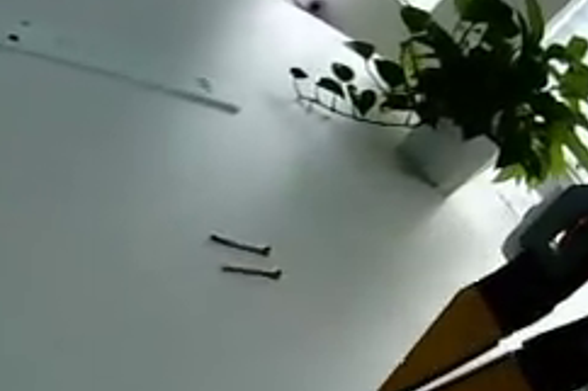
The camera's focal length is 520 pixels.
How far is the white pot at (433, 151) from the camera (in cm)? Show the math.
Real span: about 11.8 cm
Edge pixels: (423, 127), (473, 177)
Span in pixels = sqrt((473 - 423)^2 + (177 - 127)^2) = 71 px
Depth = focal length * real span / span in pixels = 520 * 11.8 / 71 = 86.4 cm
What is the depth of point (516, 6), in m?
2.530
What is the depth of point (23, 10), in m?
0.357
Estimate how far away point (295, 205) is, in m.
0.476
